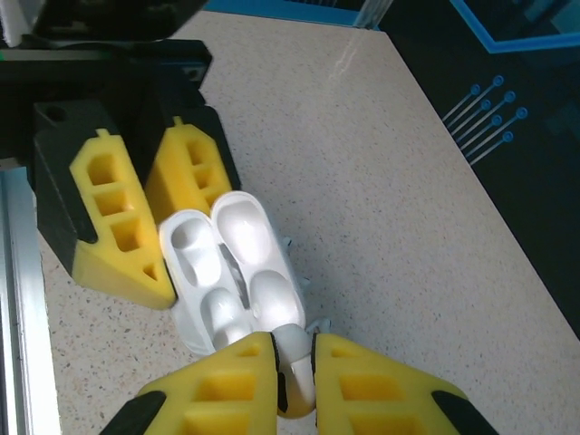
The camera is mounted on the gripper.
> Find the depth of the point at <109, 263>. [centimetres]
about 11.5 centimetres
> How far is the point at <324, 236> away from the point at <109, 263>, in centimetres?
about 38.2 centimetres
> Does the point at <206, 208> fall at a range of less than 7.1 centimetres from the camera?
no
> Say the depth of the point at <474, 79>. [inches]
about 26.1 inches
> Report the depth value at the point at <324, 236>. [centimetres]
about 48.3 centimetres
